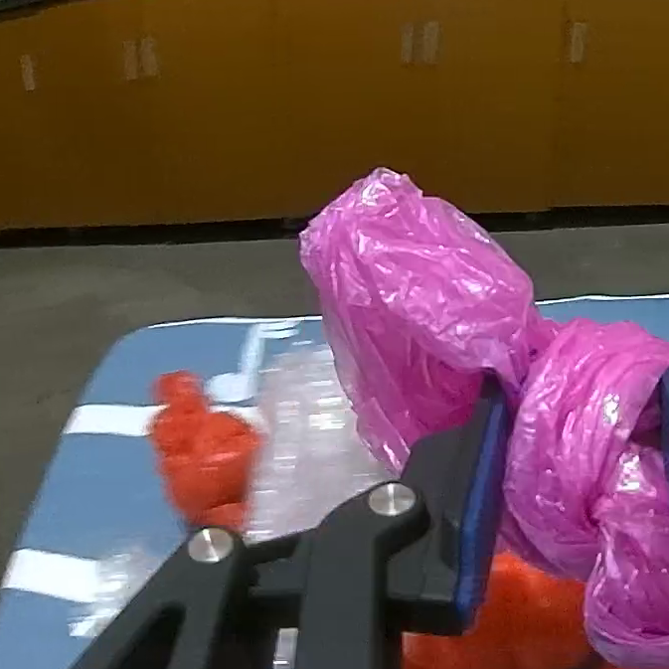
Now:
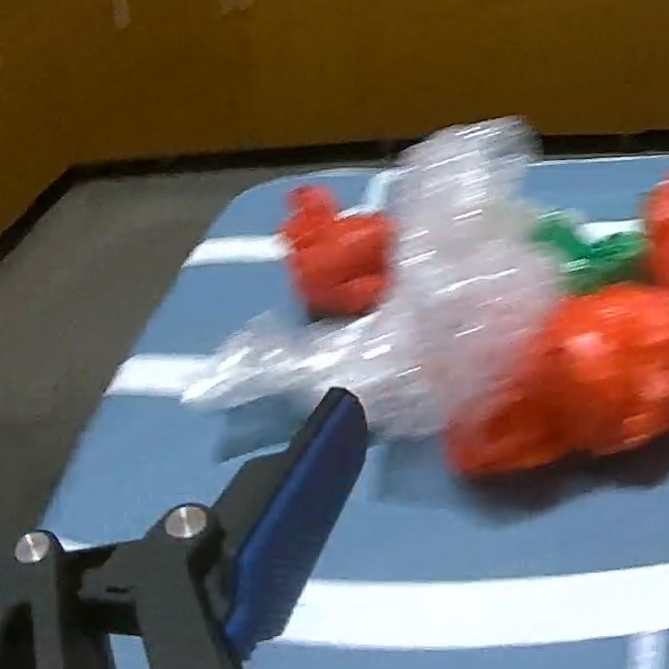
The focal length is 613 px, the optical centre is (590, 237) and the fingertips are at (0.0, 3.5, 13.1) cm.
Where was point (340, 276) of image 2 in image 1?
[210, 501]
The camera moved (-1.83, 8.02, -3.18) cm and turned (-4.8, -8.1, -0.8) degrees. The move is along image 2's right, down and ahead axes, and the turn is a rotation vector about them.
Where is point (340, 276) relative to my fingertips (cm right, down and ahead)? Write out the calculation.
Match in image 1: (210, 501)
Lens distortion: too large to triangulate
Depth by eye ≈ 29.3 cm
Right of the camera ≈ -12.7 cm
Down from the camera ≈ 2.0 cm
Offset = (right, down, depth) − fingertips = (-12.7, 2.0, 29.3) − (0.0, 3.5, 13.1) = (-12.7, -1.5, 16.2) cm
Would closing now pinch that exact spot? no
